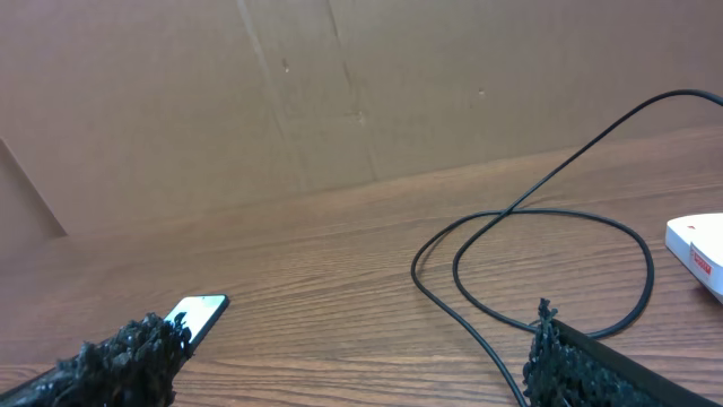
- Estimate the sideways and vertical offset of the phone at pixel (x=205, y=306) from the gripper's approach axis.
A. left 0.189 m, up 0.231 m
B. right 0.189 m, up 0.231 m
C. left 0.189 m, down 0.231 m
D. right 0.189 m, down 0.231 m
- C
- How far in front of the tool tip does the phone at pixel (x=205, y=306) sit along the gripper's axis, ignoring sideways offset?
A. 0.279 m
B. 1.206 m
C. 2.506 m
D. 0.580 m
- A
